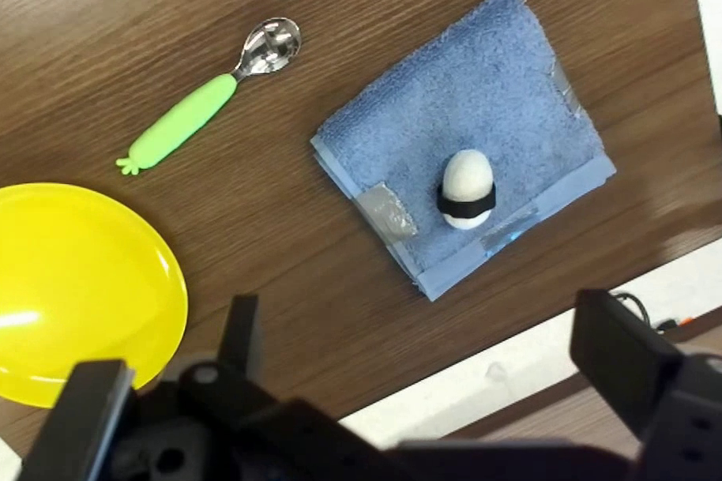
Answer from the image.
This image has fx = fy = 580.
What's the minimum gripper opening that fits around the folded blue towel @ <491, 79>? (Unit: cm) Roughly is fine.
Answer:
17 centimeters wide.
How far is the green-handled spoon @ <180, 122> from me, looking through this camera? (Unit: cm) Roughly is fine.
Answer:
Depth: 39 centimeters.
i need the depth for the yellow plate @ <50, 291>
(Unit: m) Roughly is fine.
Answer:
Somewhere near 0.44 meters.
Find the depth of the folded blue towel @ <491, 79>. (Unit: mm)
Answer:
Around 396 millimeters.
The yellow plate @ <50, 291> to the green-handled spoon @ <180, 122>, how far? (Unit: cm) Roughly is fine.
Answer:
They're about 17 centimeters apart.
